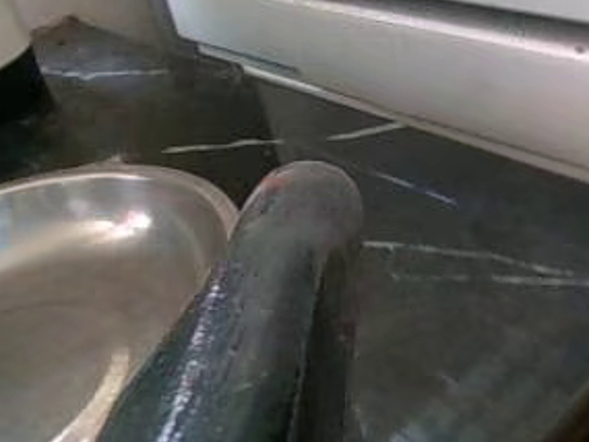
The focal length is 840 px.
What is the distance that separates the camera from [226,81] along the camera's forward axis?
0.516 meters

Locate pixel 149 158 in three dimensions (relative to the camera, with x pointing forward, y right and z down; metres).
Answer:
(0.453, -0.074, -0.034)

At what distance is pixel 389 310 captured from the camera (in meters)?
0.301

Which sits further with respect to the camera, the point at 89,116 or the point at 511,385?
the point at 89,116

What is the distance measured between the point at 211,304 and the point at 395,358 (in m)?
0.218

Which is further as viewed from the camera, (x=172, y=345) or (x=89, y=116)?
(x=89, y=116)

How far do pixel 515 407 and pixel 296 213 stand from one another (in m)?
0.190

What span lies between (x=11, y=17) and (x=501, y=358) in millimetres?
423

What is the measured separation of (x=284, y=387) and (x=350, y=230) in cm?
2.7

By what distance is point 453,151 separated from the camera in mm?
377

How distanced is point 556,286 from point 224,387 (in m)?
0.246

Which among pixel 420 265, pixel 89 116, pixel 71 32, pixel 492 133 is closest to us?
pixel 420 265

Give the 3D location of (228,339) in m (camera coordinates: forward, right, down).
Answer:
(0.066, -0.005, 0.009)

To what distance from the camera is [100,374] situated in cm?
30.1

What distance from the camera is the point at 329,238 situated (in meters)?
0.080

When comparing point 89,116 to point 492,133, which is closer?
point 492,133

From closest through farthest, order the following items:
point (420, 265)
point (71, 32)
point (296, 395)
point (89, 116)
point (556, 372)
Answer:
1. point (296, 395)
2. point (556, 372)
3. point (420, 265)
4. point (89, 116)
5. point (71, 32)

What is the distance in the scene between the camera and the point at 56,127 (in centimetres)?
52.6

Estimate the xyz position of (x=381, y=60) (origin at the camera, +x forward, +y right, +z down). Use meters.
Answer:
(0.459, 0.049, -0.090)

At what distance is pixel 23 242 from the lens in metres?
0.354

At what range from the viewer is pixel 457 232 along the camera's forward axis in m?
0.330

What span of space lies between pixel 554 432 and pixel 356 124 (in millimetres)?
218

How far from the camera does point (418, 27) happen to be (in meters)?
0.423
